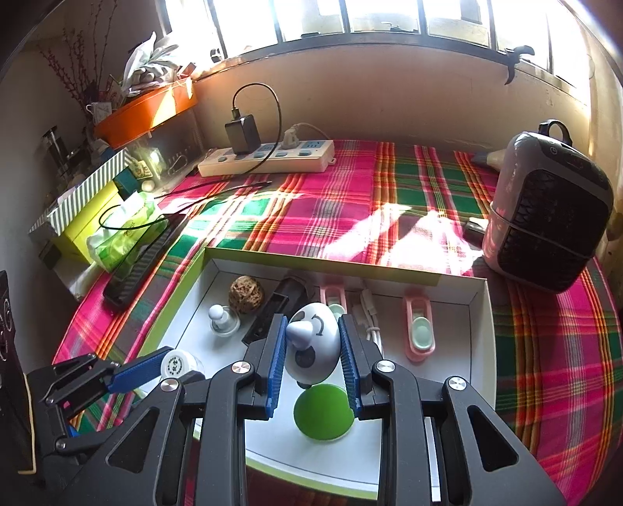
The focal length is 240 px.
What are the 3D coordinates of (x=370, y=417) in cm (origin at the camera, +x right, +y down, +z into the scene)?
(2.0, 5.2, 6.6)

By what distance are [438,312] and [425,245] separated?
7.6 cm

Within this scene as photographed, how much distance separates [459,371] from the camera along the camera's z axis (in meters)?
0.132

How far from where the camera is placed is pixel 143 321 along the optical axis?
0.208 metres

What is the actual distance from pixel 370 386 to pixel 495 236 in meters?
0.171

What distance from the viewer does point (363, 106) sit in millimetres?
382

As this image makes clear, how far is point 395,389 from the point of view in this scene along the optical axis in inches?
2.59

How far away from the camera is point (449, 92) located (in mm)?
296

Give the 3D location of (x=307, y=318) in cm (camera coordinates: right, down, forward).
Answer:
(-0.1, 2.9, 11.8)

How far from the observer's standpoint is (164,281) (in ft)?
0.793

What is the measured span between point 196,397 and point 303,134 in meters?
0.427

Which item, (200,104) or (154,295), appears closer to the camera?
(154,295)

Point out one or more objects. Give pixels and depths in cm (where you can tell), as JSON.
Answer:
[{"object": "small heater", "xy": [545, 217]}, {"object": "white cable", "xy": [370, 315]}, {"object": "green-topped knob", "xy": [324, 411], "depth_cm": 10.9}]

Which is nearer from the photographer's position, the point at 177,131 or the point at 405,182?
the point at 405,182

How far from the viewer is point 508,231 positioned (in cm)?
13.8

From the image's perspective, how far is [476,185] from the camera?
0.898 feet

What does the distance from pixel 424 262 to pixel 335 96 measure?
1.227ft

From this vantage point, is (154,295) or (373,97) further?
(373,97)
